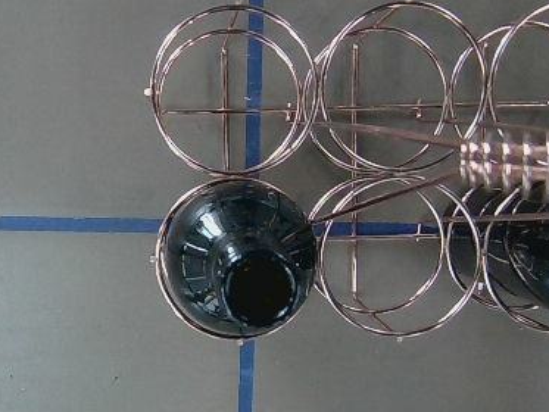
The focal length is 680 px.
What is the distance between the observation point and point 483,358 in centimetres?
49.4

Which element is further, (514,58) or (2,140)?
(514,58)

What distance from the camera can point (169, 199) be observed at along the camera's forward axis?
0.467 metres

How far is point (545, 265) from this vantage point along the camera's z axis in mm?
333

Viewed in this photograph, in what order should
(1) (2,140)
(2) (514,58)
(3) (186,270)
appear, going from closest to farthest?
(3) (186,270)
(1) (2,140)
(2) (514,58)

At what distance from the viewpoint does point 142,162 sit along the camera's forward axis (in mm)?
464

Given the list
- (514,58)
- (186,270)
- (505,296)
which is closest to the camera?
(186,270)

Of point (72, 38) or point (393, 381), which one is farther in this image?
point (393, 381)

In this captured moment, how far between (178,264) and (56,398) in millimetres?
220

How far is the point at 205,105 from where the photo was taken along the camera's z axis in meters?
0.466

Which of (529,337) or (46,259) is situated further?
(529,337)

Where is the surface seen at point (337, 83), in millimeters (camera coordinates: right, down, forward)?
(42, -83, 473)

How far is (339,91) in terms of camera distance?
47.4 centimetres

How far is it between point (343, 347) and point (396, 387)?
4.8 centimetres

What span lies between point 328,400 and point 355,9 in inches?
10.68

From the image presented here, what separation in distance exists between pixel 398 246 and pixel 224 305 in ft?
0.929

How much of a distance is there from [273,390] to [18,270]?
19.9 centimetres

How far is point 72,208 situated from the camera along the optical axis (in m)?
0.460

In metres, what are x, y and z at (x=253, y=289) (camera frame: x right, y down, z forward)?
(-0.007, 0.027, 0.217)

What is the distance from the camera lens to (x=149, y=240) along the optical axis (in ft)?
1.532

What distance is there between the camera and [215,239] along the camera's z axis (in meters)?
0.296

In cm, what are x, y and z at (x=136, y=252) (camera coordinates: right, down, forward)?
(-9.6, 3.2, 46.6)

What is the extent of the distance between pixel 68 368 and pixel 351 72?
284 millimetres
